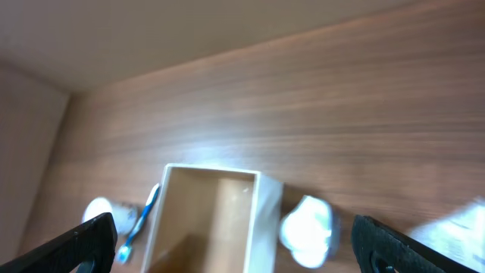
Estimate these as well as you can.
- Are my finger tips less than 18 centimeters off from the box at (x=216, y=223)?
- No
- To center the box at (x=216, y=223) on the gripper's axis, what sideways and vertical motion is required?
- Left: 4.8 centimeters; down: 27.6 centimeters
